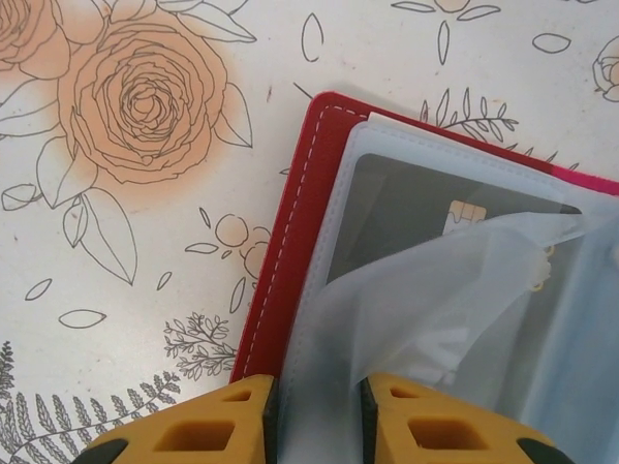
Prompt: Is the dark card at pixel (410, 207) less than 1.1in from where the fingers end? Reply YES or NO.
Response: NO

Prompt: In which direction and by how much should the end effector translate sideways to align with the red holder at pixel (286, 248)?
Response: left by 0.3in

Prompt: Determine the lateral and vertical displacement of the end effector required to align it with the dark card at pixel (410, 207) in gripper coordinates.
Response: right by 0.8in, then up by 1.5in

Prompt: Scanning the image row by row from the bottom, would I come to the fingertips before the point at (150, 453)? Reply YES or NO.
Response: NO

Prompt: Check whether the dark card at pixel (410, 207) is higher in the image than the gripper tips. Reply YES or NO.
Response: YES

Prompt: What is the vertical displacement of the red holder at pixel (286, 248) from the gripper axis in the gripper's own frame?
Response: up by 1.1in

